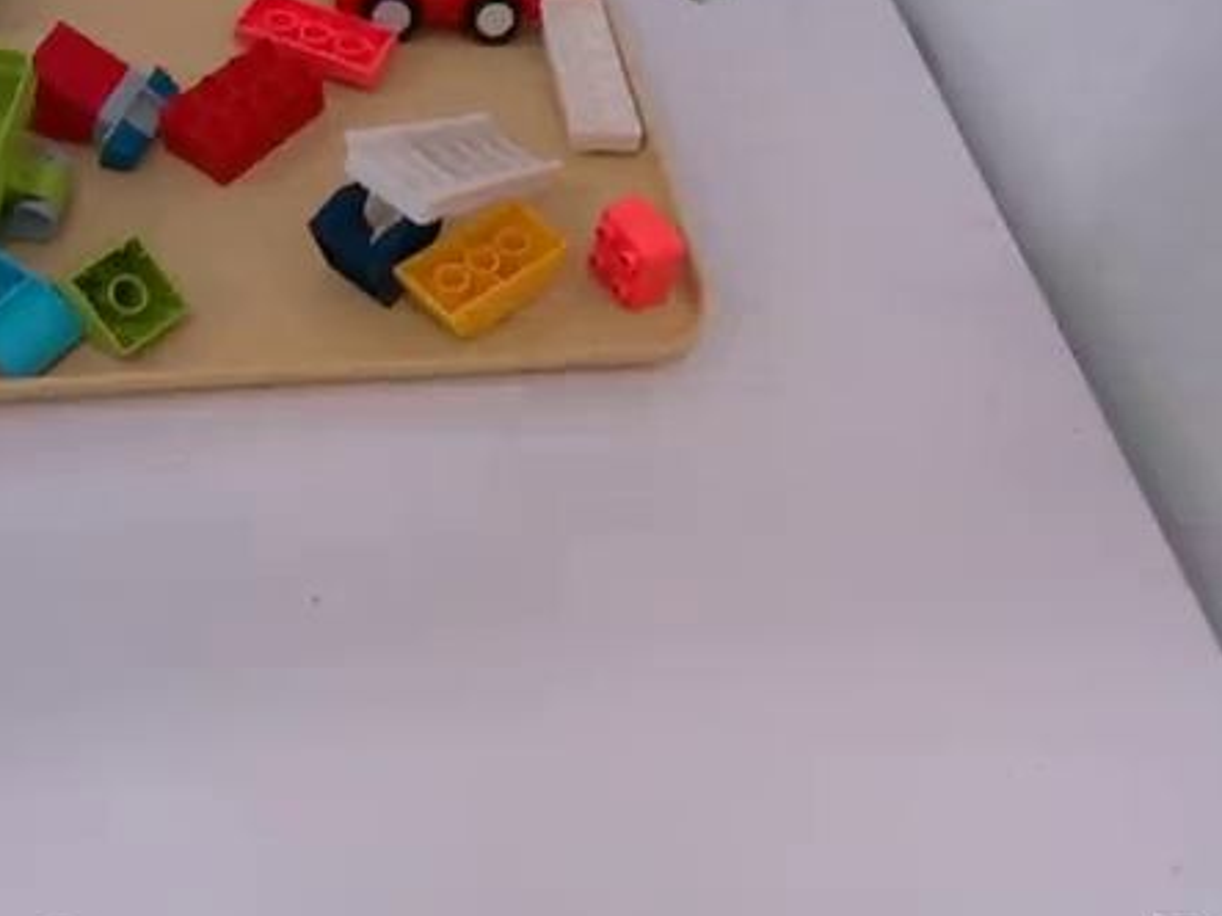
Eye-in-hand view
the yellow block @ (489, 263) est. width: 3.8 centimetres.
the small green brick @ (122, 296) camera range: 39.3 centimetres.
depth of the yellow block @ (489, 263): 42.8 centimetres.
